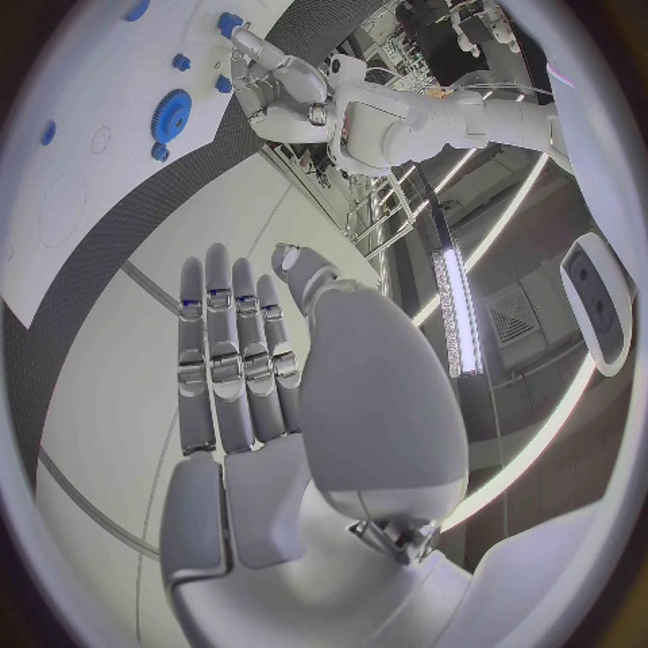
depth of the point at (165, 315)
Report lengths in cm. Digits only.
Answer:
89.0
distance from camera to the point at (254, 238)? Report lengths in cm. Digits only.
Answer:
118.8
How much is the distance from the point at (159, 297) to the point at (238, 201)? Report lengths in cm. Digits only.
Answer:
71.4
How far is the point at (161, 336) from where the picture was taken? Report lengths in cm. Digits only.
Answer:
89.4
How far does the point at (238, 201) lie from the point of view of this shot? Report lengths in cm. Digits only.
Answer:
108.7
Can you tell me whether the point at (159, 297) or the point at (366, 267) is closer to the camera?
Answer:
point at (159, 297)
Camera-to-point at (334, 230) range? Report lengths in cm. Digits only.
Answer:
135.0
